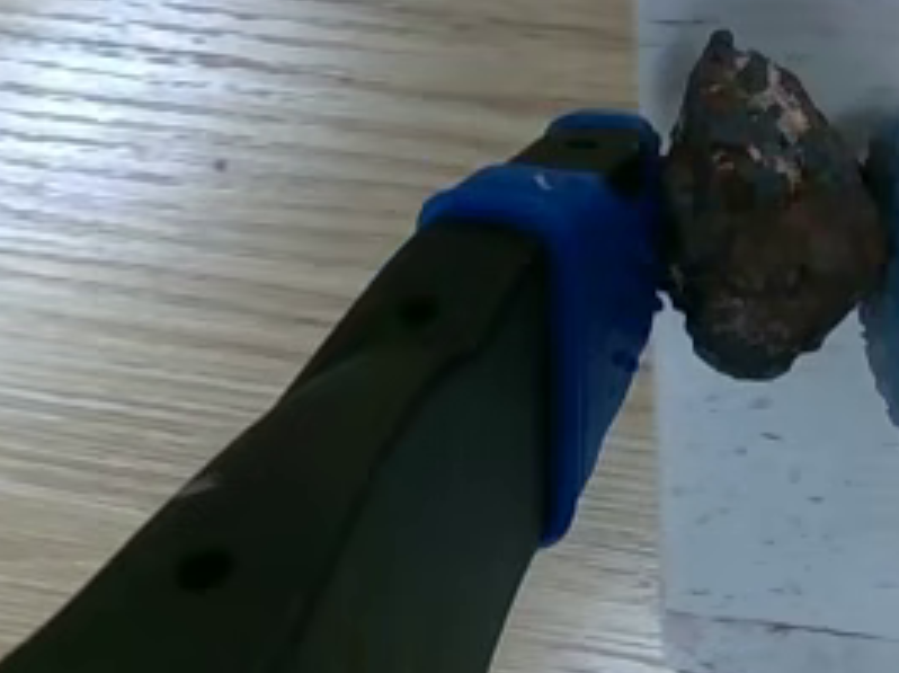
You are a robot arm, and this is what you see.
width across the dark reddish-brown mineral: 20mm.
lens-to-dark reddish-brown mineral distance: 124mm.
